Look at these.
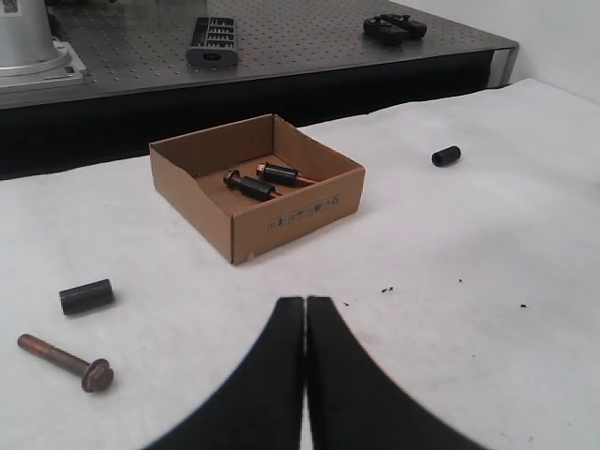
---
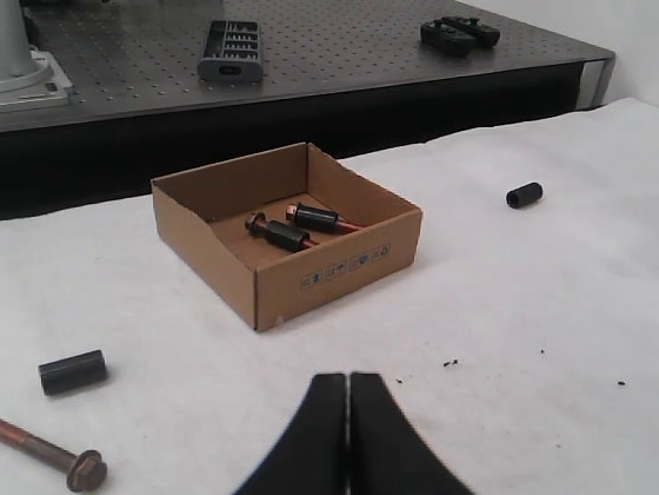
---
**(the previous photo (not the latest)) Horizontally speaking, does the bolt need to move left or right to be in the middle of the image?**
Right.

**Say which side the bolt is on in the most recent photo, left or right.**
Left.

